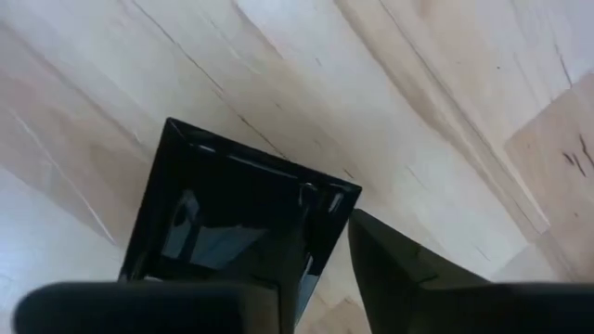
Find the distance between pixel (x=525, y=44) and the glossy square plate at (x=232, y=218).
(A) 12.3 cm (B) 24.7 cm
A
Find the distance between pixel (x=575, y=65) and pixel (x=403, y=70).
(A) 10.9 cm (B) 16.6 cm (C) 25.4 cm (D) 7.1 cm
D
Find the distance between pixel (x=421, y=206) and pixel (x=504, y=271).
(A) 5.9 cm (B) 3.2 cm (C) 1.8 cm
A
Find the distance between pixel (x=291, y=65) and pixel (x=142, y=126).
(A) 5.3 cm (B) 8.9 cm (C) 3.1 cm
A
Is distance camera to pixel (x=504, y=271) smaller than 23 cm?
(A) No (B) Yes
B
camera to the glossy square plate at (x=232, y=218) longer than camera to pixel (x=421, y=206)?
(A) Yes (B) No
B
